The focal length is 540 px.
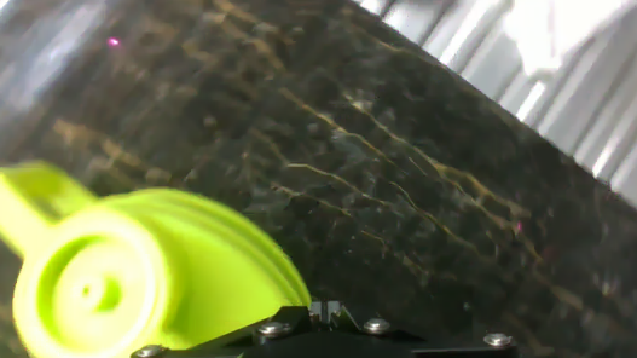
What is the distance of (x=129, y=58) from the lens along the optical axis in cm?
43.1

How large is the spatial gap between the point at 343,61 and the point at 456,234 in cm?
17.6

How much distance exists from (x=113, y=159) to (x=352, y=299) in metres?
0.220

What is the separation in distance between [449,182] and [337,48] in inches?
5.82

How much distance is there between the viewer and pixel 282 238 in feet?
1.460

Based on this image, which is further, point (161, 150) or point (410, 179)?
point (410, 179)

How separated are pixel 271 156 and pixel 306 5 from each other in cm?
13.0

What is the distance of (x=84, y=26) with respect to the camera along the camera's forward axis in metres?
0.427

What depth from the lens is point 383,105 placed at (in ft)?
1.508

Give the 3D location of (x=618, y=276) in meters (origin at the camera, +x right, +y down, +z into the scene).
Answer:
(0.269, 0.087, 0.489)

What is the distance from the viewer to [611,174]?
491 mm

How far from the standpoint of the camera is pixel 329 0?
1.491 ft

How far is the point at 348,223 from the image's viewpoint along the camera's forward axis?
1.486 feet

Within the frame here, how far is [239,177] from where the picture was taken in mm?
441

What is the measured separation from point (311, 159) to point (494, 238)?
0.572ft

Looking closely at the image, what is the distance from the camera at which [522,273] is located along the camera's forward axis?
47.5 centimetres

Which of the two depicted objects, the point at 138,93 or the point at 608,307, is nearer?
the point at 138,93

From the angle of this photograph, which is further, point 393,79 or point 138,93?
point 393,79

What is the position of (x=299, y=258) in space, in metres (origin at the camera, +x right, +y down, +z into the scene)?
(-0.016, 0.064, 0.447)

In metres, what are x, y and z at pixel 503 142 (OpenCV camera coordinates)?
(0.162, -0.032, 0.475)

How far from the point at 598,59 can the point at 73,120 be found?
17.75 inches
